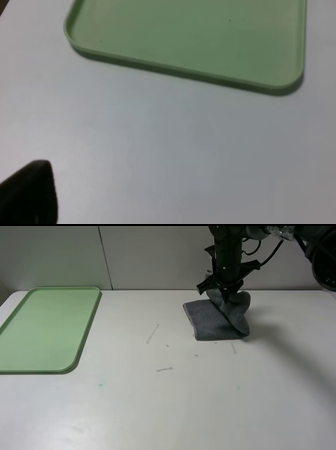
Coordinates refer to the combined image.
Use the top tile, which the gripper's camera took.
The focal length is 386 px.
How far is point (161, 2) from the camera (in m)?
0.466
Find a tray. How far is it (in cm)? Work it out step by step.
Pixel: (192, 10)
Opposite edges: (72, 6), (304, 14)
Size in pixels = √((304 − 72)² + (14 − 6)²) = 232 px
Real size ≈ 27.4 cm
Distance = focal length × real size / size in pixels = 386 × 27.4 / 232 = 45.6 cm
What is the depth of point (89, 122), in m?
0.380
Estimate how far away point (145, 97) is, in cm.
39.9
